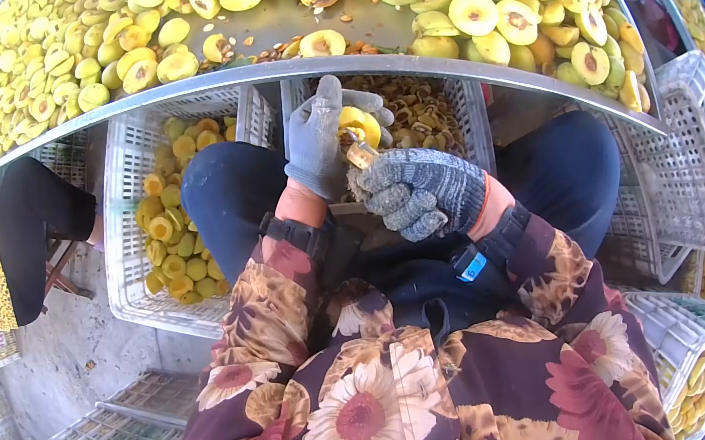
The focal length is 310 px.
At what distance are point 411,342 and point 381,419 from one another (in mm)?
64

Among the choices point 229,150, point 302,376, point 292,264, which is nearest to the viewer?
point 302,376

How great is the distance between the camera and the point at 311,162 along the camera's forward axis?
29.4 cm

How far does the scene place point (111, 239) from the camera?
1.756 feet

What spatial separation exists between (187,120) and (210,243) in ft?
1.775

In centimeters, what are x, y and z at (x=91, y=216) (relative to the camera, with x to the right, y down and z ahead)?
(-79.9, -3.8, 70.6)

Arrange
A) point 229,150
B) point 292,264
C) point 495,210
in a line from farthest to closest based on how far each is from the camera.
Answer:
1. point 229,150
2. point 292,264
3. point 495,210

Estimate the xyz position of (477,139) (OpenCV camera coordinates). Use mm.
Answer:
(231, -149, 520)

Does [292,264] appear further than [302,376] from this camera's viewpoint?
Yes

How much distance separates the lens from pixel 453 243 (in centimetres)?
31.6

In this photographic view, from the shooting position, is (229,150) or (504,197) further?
(229,150)

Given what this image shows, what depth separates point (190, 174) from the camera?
32.9cm

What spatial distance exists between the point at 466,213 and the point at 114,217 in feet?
2.274

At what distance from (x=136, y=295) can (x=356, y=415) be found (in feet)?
2.291

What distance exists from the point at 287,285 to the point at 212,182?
14.5cm

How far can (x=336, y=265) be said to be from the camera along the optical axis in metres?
0.333

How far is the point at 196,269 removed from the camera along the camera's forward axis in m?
0.673

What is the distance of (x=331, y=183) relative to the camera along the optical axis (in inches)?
12.27

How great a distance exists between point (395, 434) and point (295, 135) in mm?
273

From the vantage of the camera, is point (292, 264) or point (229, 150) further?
point (229, 150)

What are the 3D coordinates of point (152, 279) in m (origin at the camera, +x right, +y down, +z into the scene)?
(-0.513, 0.146, 0.665)

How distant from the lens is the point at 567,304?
235mm

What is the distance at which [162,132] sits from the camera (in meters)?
0.721
